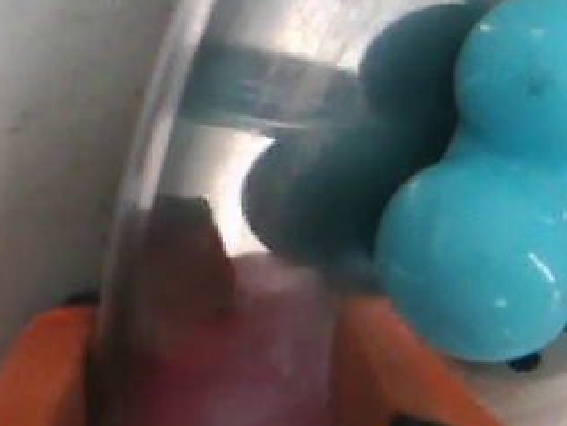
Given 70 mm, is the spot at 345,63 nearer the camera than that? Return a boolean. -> false
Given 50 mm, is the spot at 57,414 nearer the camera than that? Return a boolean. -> false
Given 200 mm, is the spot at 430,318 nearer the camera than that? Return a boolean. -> true
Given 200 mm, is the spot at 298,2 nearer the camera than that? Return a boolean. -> true
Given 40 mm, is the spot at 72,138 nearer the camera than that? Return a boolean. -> false
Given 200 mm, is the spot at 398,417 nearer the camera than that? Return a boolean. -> true
